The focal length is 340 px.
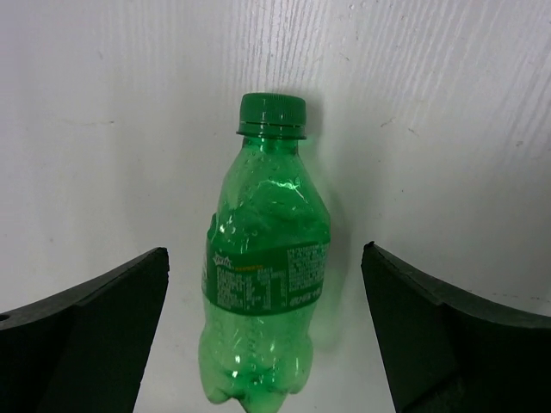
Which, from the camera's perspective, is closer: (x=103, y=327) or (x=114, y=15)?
(x=103, y=327)

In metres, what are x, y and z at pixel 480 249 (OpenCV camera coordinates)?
(0.101, 0.020, 0.167)

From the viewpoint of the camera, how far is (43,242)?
10.54 inches

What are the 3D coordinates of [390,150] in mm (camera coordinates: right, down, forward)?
(54, -28, 162)

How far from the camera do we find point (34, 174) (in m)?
0.241

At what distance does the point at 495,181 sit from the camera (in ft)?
0.503

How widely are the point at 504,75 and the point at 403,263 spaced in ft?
0.299

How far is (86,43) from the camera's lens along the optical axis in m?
0.188

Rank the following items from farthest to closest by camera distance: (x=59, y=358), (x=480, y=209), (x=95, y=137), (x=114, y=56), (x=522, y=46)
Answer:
(x=95, y=137), (x=114, y=56), (x=480, y=209), (x=522, y=46), (x=59, y=358)

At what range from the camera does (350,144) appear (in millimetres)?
166

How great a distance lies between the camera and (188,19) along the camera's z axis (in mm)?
166

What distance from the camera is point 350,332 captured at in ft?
0.691

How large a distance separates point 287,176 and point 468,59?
3.51 inches

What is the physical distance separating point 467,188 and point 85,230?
0.246 metres

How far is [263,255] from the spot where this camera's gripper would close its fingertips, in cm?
0.7

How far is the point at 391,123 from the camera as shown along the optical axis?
0.157 meters

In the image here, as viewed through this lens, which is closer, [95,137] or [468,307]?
[468,307]

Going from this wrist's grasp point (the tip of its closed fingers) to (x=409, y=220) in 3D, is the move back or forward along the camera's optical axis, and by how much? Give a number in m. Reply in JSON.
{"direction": "forward", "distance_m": 0.023}

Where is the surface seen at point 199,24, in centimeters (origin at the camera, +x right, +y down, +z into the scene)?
(-3.8, -9.1, 16.6)

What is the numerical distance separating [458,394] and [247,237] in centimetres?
9.1

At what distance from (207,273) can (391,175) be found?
3.90 inches

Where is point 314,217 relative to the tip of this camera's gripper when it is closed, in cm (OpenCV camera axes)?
(2.2, -1.5, 0.5)

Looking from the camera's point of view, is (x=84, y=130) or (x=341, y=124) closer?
(x=341, y=124)

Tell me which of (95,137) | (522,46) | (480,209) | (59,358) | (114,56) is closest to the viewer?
(59,358)

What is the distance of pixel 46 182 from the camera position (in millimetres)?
240

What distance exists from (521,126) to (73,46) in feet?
0.762

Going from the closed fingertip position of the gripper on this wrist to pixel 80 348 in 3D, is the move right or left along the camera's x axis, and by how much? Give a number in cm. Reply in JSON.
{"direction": "left", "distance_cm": 4.3}
